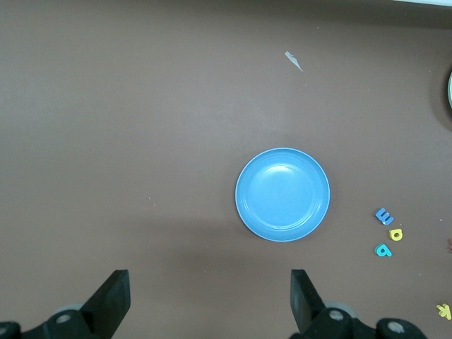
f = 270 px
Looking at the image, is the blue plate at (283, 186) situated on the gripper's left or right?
right

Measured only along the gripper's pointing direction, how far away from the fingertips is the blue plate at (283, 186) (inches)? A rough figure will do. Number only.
17

